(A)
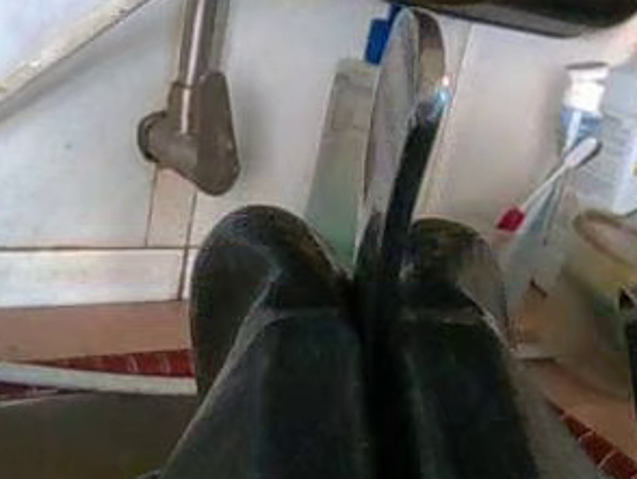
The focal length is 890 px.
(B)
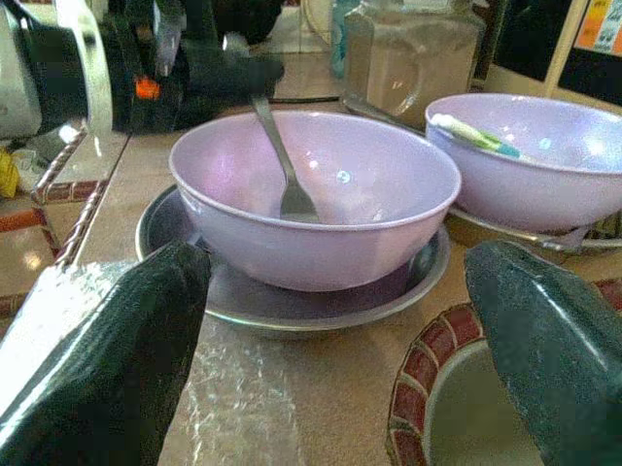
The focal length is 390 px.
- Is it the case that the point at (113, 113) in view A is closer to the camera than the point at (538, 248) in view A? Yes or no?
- Yes
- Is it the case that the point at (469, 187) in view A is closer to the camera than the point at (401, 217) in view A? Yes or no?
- No
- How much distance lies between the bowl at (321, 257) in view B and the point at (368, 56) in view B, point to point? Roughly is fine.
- Around 284 mm.
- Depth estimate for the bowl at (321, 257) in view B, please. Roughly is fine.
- Somewhere near 153 mm.
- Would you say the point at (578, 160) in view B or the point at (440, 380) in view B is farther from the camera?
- The point at (578, 160) in view B, by depth.
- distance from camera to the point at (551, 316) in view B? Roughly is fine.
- About 66 mm.
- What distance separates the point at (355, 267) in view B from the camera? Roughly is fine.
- Around 158 mm.
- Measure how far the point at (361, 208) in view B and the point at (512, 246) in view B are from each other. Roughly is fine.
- It's about 144 mm.
